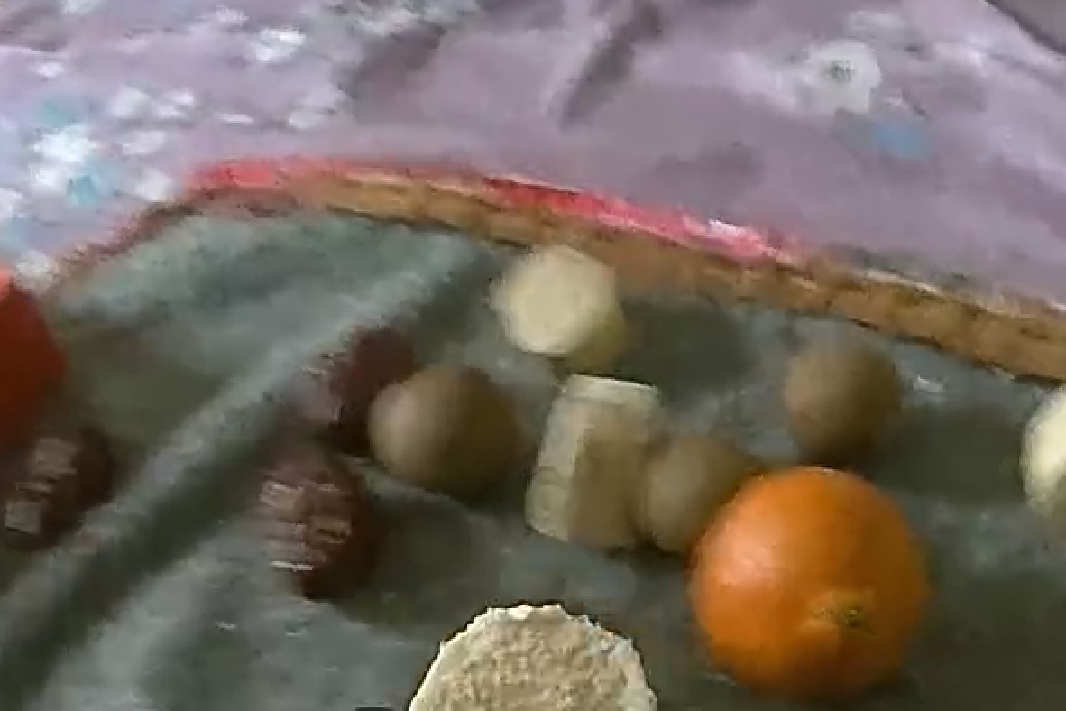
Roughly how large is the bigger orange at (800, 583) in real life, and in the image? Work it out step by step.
Actual size ≈ 3.5 cm
Edges: (689, 583), (928, 583)
Size in pixels = 928 - 689 = 239 px
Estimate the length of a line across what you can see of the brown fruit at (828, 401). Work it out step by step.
Actual size ≈ 2.1 cm
Edges: (783, 401), (900, 401)
Size in pixels = 900 - 783 = 117 px
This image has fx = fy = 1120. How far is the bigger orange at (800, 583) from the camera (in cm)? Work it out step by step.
Distance = focal length × actual size / size in pixels = 1120 × 3.5 / 239 = 16.4 cm
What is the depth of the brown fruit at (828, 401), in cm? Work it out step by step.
Distance = focal length × actual size / size in pixels = 1120 × 2.1 / 117 = 20.1 cm
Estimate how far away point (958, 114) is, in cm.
25.7
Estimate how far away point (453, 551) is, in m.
0.202
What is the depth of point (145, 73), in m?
0.400
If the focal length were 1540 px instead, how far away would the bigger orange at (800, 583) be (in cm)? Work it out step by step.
Distance = focal length × actual size / size in pixels = 1540 × 3.5 / 239 = 22.6 cm
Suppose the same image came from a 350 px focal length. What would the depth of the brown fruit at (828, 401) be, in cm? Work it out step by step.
Distance = focal length × actual size / size in pixels = 350 × 2.1 / 117 = 6.3 cm
